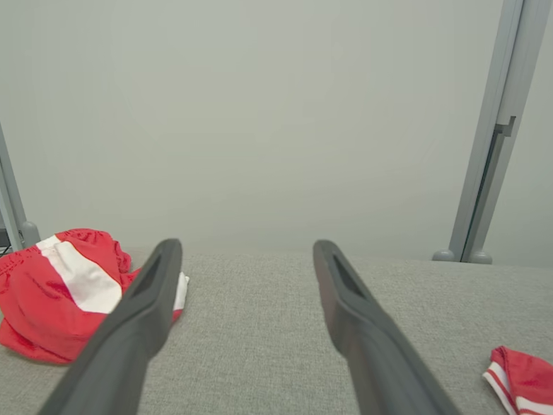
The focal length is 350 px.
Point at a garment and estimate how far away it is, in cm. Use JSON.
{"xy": [64, 280], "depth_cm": 29.0}
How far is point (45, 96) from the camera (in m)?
0.704
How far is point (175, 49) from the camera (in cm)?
62.6
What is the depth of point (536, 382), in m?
0.232
